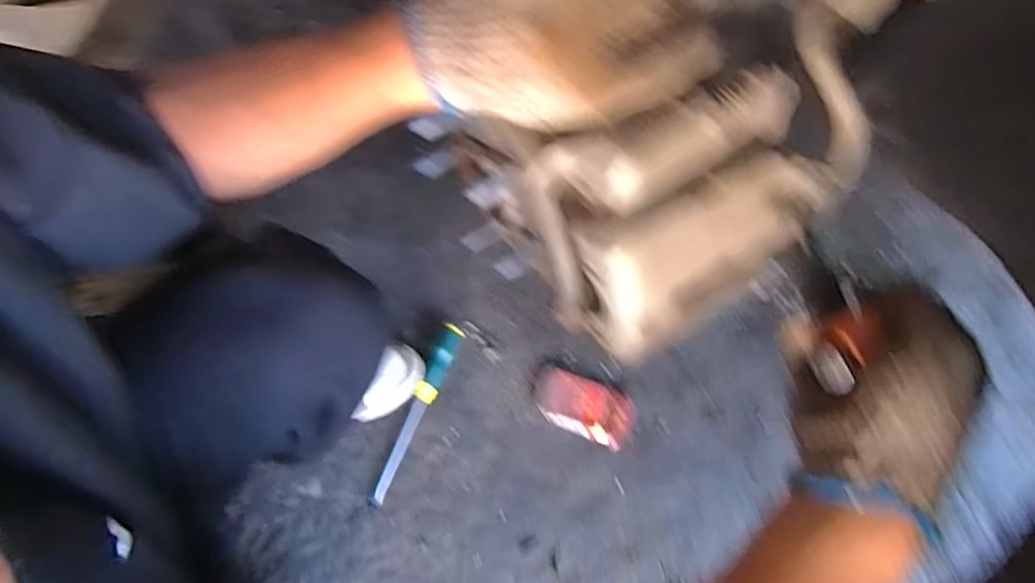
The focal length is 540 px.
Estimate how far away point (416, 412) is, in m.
0.701
